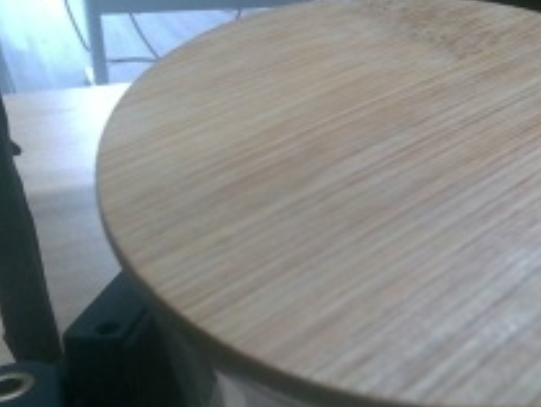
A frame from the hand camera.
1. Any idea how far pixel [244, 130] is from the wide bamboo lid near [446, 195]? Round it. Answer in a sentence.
It's about 3 centimeters.
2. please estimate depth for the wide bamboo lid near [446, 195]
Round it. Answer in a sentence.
Its depth is about 6 centimeters.
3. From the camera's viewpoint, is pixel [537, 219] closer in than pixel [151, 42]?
Yes
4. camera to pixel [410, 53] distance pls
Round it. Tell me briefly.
Looks like 9 centimeters.
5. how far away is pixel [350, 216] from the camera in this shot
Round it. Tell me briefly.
6 centimeters or so.
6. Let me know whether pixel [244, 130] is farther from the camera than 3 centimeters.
Yes
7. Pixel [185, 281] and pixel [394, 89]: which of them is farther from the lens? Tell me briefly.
Pixel [394, 89], I'd say.
